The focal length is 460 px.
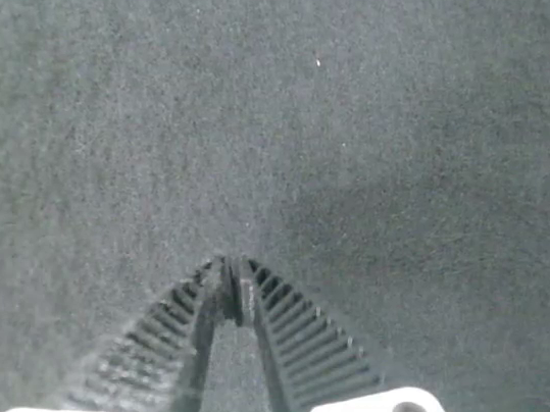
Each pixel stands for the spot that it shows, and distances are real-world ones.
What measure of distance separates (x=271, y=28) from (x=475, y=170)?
8.2 cm

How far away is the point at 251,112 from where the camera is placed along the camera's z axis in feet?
0.51

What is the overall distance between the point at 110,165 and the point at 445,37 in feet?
0.39

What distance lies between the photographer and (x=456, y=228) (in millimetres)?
155

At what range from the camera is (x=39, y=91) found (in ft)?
0.51

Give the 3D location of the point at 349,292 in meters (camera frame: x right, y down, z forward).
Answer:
(0.025, 0.029, 0.155)

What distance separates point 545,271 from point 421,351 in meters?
0.05

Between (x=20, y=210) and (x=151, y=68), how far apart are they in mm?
64

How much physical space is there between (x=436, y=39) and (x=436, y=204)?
5.5 centimetres

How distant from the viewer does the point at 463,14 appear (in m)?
0.15

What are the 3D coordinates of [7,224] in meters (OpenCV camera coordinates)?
(-0.089, 0.006, 0.154)

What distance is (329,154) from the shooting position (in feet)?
0.51

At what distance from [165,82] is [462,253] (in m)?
0.11

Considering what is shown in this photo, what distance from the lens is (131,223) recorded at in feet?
0.51

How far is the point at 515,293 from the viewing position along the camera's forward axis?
155 millimetres

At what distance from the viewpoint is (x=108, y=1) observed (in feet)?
0.51

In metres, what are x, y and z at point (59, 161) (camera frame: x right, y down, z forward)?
(-0.072, -0.015, 0.154)

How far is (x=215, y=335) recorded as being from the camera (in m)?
0.15
